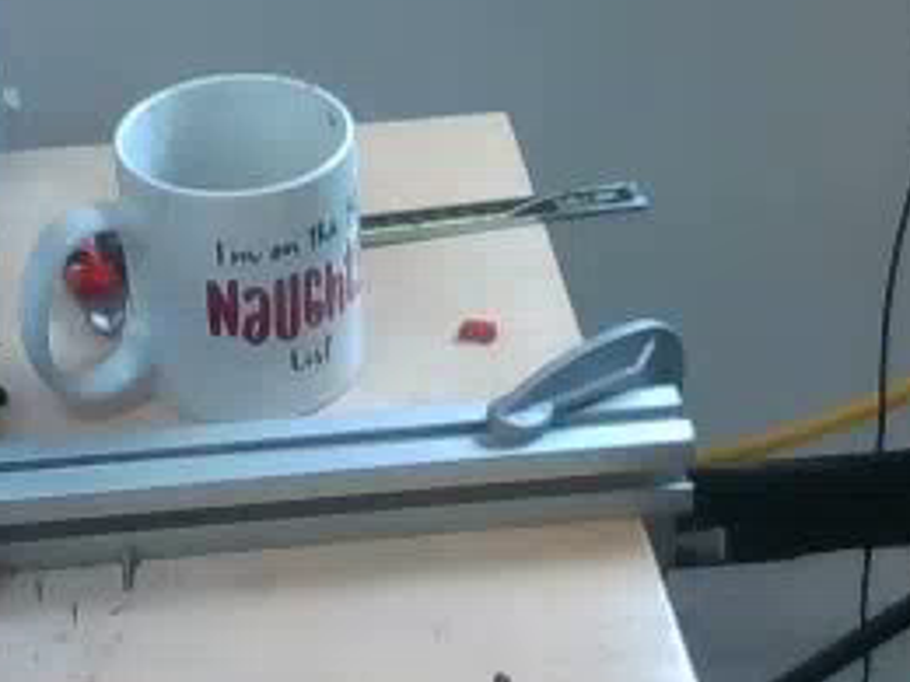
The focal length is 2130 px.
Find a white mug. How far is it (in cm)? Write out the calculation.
Position in the image: (232, 218)
Edge pixels: (36, 246), (358, 246)
Size in pixels = 358 - 36 = 322 px
True size ~ 11.0 cm
Depth = focal length * true size / size in pixels = 2130 * 11.0 / 322 = 72.8 cm
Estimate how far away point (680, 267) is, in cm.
155.6
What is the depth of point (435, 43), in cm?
144.3
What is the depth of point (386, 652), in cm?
64.3
